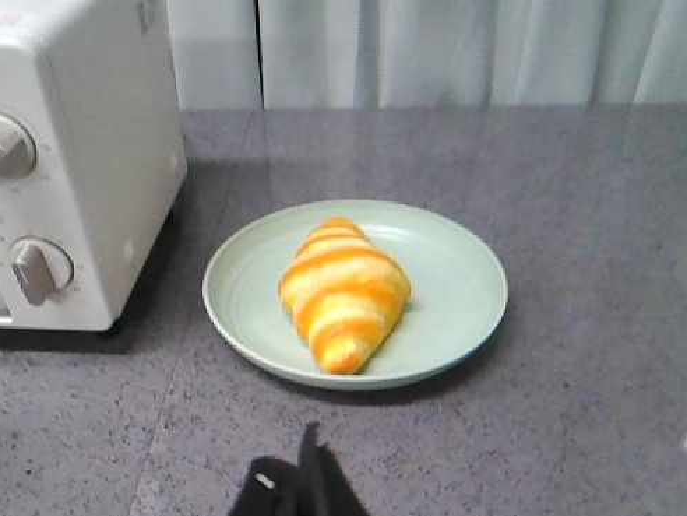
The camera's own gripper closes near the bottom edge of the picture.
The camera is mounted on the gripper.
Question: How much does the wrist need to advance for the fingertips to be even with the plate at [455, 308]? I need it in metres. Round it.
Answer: 0.33 metres

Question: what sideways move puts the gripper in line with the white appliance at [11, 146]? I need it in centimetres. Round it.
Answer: left 13 centimetres

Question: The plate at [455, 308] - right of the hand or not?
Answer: yep

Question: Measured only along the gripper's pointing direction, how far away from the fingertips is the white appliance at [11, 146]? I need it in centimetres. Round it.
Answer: 24 centimetres

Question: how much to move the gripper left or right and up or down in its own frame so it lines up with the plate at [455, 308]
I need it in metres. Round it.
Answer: right 0.11 metres, then down 0.08 metres

